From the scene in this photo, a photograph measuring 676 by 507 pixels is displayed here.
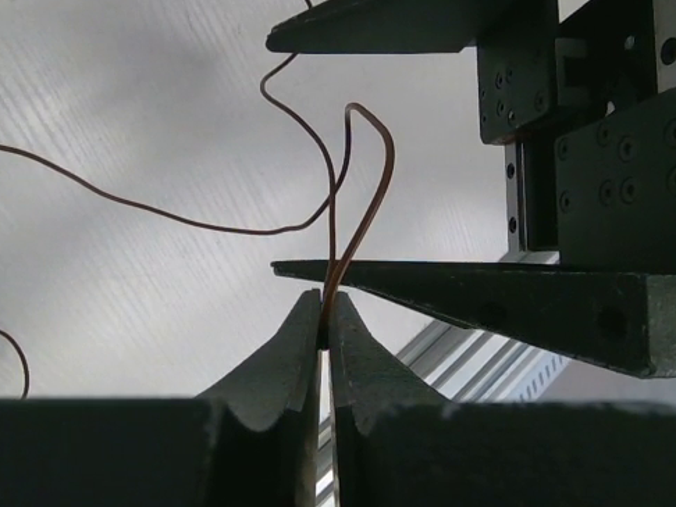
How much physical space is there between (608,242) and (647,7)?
0.065 m

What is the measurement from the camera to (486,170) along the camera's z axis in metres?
0.435

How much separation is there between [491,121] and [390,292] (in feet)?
0.264

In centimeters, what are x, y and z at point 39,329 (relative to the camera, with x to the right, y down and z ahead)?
(-14.9, 3.8, 26.3)

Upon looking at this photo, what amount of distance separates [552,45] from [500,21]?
26 millimetres

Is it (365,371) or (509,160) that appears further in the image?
(509,160)

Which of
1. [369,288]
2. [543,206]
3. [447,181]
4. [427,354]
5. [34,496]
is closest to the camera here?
[34,496]

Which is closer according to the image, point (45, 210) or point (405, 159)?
point (45, 210)

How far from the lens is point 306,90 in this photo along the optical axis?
0.323 metres

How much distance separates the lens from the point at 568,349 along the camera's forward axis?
0.431ft

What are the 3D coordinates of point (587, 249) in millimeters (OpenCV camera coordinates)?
(67, -1, 149)

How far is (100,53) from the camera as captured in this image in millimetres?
253

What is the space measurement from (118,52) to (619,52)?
0.218 metres

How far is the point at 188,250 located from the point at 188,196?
1.20 inches

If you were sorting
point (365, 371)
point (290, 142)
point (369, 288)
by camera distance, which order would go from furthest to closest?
point (290, 142) → point (369, 288) → point (365, 371)

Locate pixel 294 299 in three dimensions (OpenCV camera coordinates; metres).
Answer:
(-0.031, 0.031, 0.350)

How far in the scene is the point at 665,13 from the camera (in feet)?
0.434

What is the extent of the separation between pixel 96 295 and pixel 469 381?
32.9 cm

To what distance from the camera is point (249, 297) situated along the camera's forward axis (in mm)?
330

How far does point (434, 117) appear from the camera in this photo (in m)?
0.390

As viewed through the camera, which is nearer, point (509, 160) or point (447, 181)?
point (509, 160)

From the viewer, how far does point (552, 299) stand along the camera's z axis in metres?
0.136

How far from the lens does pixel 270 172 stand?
1.050 ft
